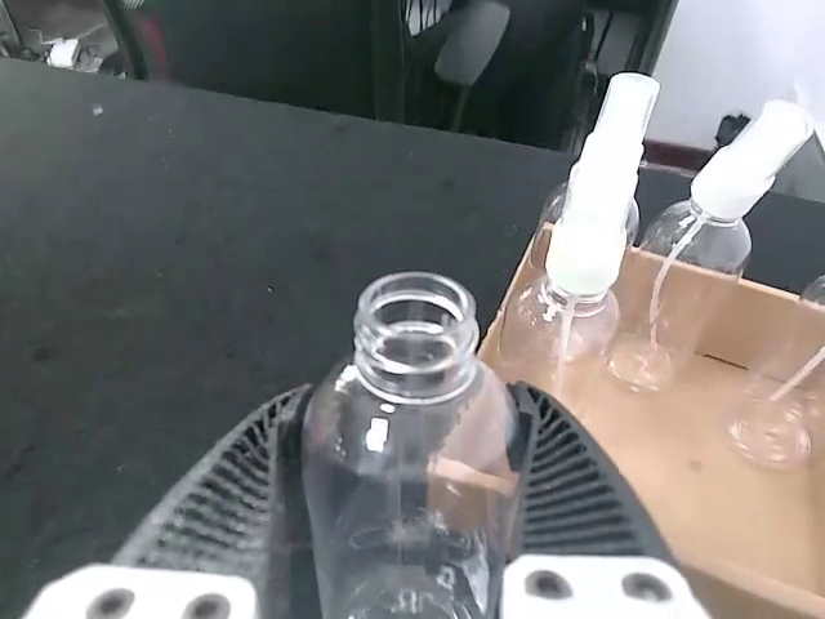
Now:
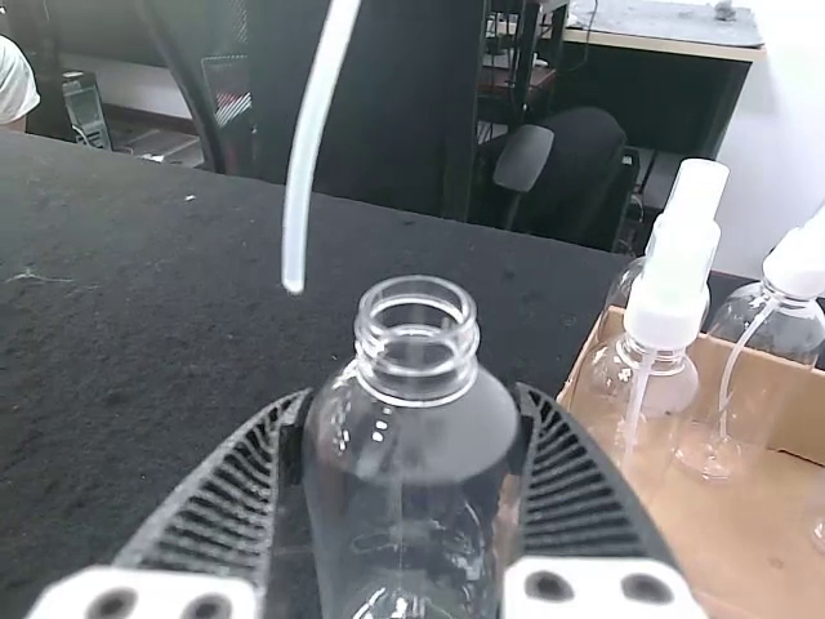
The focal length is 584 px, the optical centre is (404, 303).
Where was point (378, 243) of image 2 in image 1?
[309, 153]
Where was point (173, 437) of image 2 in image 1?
[107, 388]
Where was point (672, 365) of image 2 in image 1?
[594, 305]
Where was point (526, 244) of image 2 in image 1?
[467, 145]
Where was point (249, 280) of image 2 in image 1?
[172, 206]
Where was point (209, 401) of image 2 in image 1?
[141, 346]
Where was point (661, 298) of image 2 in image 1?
[582, 247]
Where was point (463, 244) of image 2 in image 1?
[401, 149]
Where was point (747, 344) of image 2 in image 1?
[677, 258]
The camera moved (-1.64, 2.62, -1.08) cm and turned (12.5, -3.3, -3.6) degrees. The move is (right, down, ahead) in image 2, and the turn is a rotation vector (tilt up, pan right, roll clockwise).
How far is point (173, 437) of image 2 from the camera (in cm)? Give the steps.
Same point in image 1: (107, 388)
Lens distortion: small
Without the rotation = (107, 388) rotated by (-12.5, 3.3, 3.6) degrees = (125, 501)
Disparity in y = 501 − 437 = 64 px
Pixels from centre = 501 − 303 = 198 px
Depth = (focal length × move down − pixels from centre × move ahead) ÷ disparity = (584 × 2.62 − 198 × (-1.08)) ÷ 64 = (1530.08 − (-213.84)) ÷ 64 = 1743.92 ÷ 64 = 27.2 cm
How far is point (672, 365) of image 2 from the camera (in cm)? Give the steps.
Same point in image 1: (594, 305)
Lens distortion: small
Without the rotation = (594, 305) rotated by (-12.5, 3.3, 3.6) degrees = (633, 450)
Disparity in y = 450 − 365 = 85 px
Pixels from centre = 450 − 303 = 147 px
Depth = (focal length × move down − pixels from centre × move ahead) ÷ disparity = (584 × 2.62 − 147 × (-1.08)) ÷ 85 = (1530.08 − (-158.76)) ÷ 85 = 1688.84 ÷ 85 = 19.9 cm
